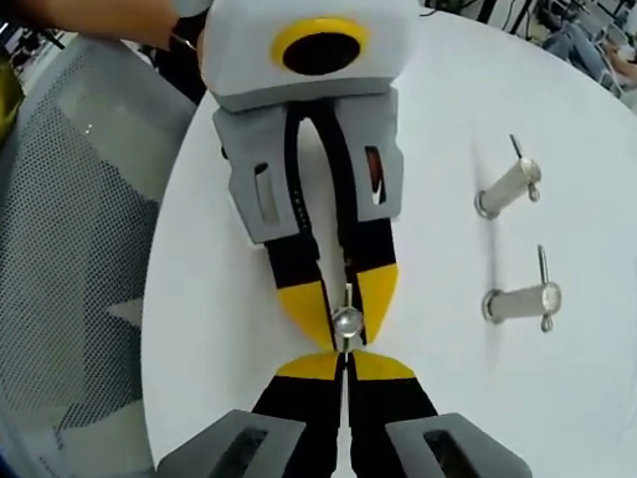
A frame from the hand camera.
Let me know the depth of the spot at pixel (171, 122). The distance between the lens and the spot at pixel (171, 122) is 0.221 m.
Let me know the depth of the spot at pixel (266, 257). The distance between the lens and the spot at pixel (266, 257) is 0.182 m.
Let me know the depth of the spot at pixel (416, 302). The distance between the lens and the spot at pixel (416, 302) is 0.167 m.
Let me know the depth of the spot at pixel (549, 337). The distance between the lens and the spot at pixel (549, 337) is 0.147 m.
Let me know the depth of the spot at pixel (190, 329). The distance between the lens and the spot at pixel (190, 329) is 0.169 m.
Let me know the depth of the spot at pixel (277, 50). The distance between the lens and the spot at pixel (277, 50) is 0.054 m.
